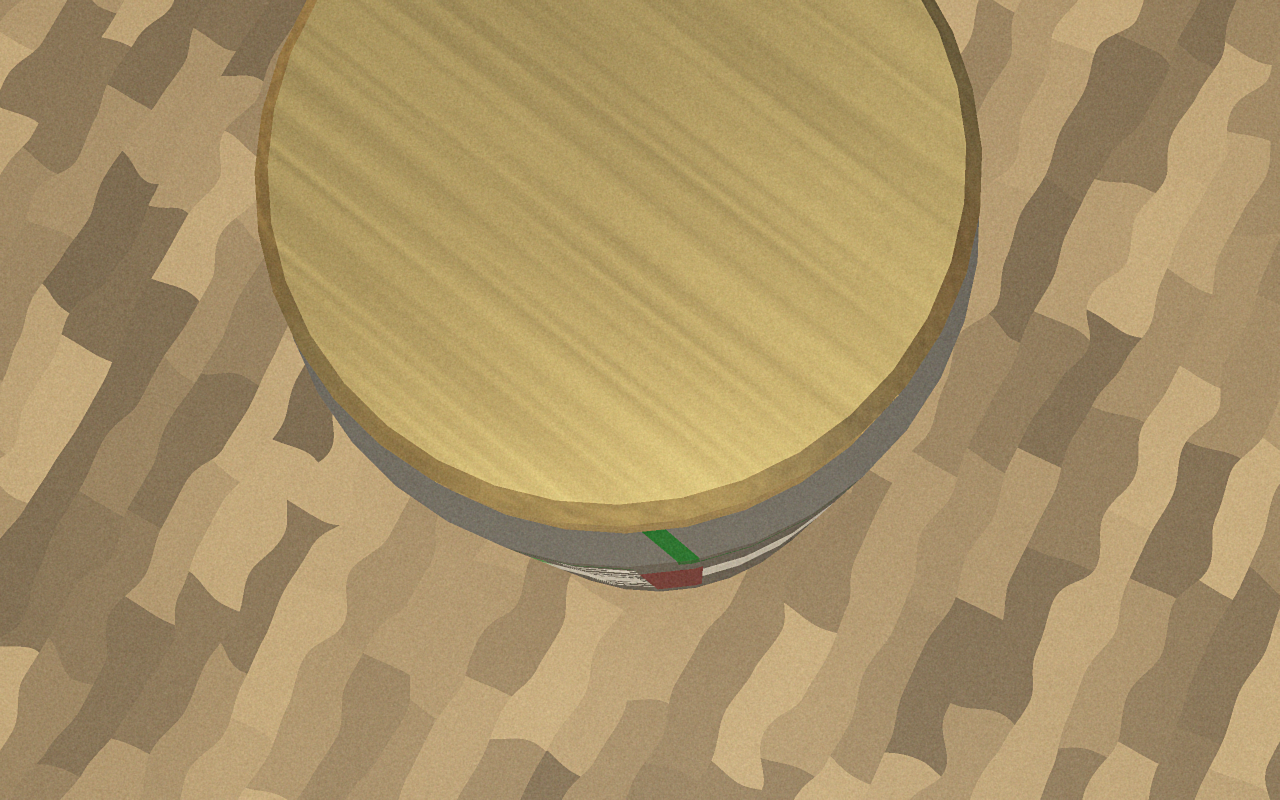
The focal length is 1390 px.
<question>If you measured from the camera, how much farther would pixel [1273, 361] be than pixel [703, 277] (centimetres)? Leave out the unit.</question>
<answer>14.6</answer>
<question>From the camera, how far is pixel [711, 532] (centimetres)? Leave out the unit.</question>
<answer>15.4</answer>
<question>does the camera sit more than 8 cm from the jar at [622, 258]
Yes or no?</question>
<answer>Yes</answer>
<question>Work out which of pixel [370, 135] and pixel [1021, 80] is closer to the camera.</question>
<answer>pixel [370, 135]</answer>
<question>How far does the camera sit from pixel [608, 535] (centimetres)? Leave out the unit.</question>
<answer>15.3</answer>
